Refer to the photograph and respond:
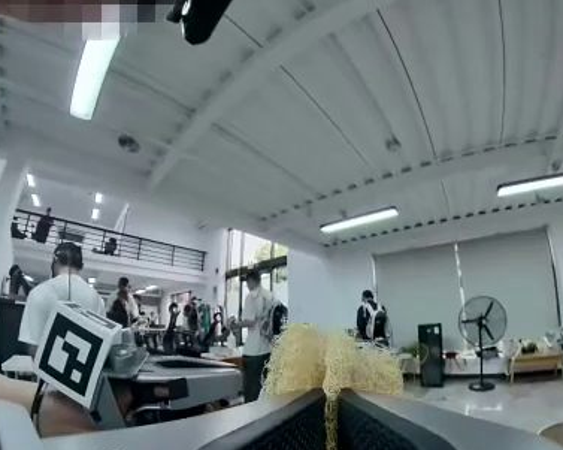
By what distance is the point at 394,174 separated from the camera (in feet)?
8.230

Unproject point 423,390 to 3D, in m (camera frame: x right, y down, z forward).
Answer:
(1.992, 2.397, 2.258)

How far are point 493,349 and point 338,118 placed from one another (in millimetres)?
4104

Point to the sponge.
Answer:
(324, 358)

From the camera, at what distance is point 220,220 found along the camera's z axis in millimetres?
3300

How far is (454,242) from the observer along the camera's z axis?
10.985 ft

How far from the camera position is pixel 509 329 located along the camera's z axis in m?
2.215

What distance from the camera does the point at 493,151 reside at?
1743mm

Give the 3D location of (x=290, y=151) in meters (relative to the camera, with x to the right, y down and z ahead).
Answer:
(0.076, -0.764, 2.398)

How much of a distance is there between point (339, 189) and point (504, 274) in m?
3.236

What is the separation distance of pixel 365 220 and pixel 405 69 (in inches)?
74.49

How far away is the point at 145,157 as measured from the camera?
2.404 m

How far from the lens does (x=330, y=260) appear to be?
4.825 metres

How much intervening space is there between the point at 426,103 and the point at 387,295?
11.404 feet

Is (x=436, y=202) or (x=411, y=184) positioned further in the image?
(x=436, y=202)

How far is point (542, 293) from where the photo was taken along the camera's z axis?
2.012m

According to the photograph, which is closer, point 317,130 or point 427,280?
point 317,130

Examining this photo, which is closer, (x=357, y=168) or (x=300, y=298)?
(x=357, y=168)
